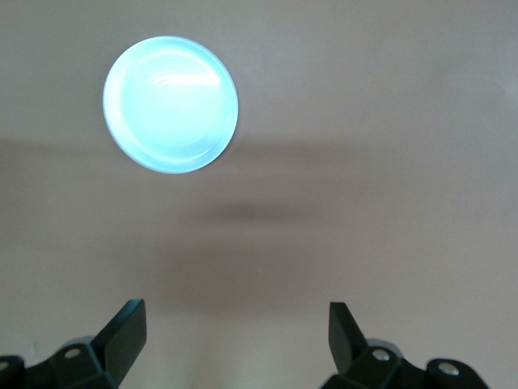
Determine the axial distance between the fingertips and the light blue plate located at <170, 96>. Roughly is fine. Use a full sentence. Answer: Measured along the approach axis, the fingertips are short of the light blue plate located at <170, 96> by 0.31 m.
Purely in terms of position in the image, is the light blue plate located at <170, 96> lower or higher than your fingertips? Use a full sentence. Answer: In the image, the light blue plate located at <170, 96> appears higher than the fingertips.
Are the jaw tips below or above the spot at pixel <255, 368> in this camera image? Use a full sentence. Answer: The jaw tips appear above the spot at pixel <255, 368> in the camera image.
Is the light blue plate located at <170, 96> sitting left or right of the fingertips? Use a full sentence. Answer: With the gripper as reference, the light blue plate located at <170, 96> sits to the left.
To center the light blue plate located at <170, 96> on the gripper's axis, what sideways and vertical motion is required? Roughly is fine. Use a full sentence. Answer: The alignment correction needed for the light blue plate located at <170, 96> in gripper coordinates is 0.12 m left and 0.17 m up.
